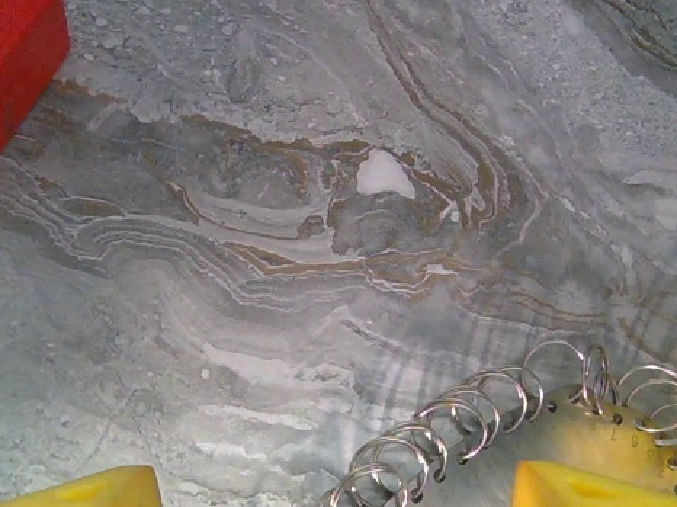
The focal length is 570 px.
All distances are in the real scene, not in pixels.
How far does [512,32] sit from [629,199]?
0.084 metres

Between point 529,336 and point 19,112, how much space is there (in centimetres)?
17.4

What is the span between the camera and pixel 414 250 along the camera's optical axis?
0.193 metres

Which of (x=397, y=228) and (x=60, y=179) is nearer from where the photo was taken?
(x=60, y=179)

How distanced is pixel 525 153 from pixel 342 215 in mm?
83

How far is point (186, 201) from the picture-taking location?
0.563 feet

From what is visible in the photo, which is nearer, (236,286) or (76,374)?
(76,374)

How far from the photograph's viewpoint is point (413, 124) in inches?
8.23

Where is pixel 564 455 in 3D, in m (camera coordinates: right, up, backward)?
(0.075, -0.067, -0.186)

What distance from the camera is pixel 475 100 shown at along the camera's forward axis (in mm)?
223

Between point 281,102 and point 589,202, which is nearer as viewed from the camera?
point 281,102

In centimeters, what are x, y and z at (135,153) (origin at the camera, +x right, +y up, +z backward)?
(-6.1, 3.0, -17.1)

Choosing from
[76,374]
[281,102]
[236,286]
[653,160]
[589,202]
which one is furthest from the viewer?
[653,160]

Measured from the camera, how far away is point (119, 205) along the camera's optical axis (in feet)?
0.539

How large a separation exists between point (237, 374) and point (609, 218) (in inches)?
6.27

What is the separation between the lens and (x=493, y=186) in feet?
0.698

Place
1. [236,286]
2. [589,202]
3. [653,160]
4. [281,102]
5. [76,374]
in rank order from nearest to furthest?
1. [76,374]
2. [236,286]
3. [281,102]
4. [589,202]
5. [653,160]

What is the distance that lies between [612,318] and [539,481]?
0.151 meters

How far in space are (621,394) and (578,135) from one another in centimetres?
10.4

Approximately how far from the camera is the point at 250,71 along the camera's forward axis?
193 mm

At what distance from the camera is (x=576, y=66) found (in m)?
0.248

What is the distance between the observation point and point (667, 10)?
0.924 feet

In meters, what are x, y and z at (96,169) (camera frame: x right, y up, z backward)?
(-0.070, 0.024, -0.165)
